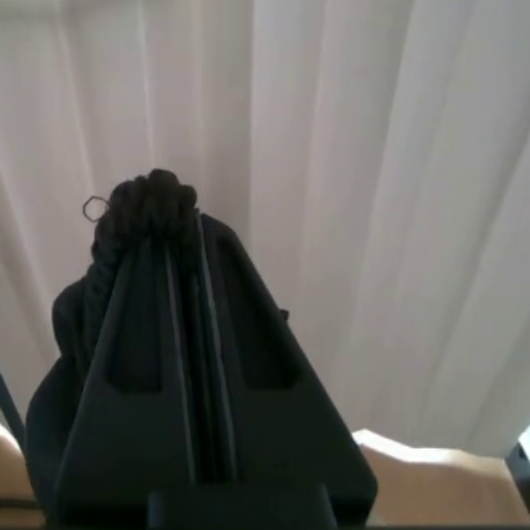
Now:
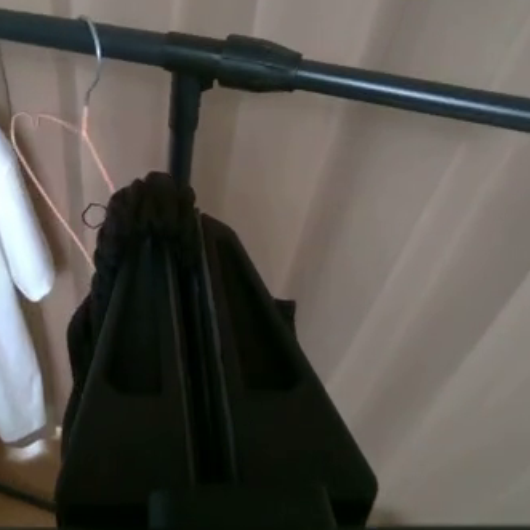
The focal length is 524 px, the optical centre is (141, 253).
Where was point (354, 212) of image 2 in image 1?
[109, 110]
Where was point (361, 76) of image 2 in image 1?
out of view
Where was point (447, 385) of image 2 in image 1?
[259, 254]
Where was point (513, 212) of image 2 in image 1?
[221, 68]
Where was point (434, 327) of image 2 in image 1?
[221, 200]
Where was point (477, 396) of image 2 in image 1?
[287, 256]
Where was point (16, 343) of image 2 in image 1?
out of view
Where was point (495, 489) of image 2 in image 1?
[349, 348]
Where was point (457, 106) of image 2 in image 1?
out of view
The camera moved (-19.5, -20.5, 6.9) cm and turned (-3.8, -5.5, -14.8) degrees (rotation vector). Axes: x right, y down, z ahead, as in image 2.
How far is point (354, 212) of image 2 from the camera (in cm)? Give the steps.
In image 1: (109, 110)
Lens distortion: small
Corrected for the turn = (109, 110) rotated by (3.8, 5.5, 14.8) degrees = (202, 75)
Shift in x = 202 - 354 = -152 px
Pixels from centre = 202 - 141 = 61 px
Depth = (focal length * move right - pixels from centre * move ahead) / shift = (524 * (-19.5) - 61 * 6.9) / (-152) = (-10218 - 420.9) / (-152) = -10638.9 / (-152) = 70.0 cm
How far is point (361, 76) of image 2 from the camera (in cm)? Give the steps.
In image 1: out of view, so can't triangulate
Depth by eye ≈ 31.9 cm
